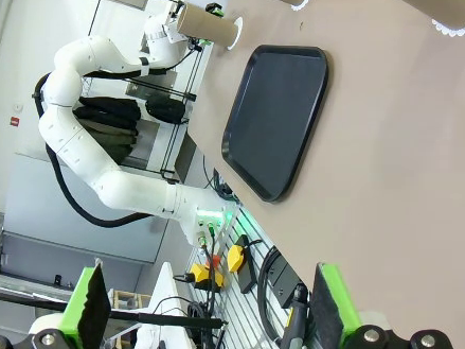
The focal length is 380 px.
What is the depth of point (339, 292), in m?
0.11
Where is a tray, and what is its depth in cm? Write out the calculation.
Position in the image: (275, 120)
Endpoints: (250, 187), (297, 46)
Span in the image = √((297 - 250)² + (187 - 46)²) = 149 px
Actual span ≈ 26.5 cm
Depth = focal length · actual span / span in the image = 380 · 26.5 / 149 = 67.6 cm
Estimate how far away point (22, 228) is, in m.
4.38
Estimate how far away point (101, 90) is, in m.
4.13
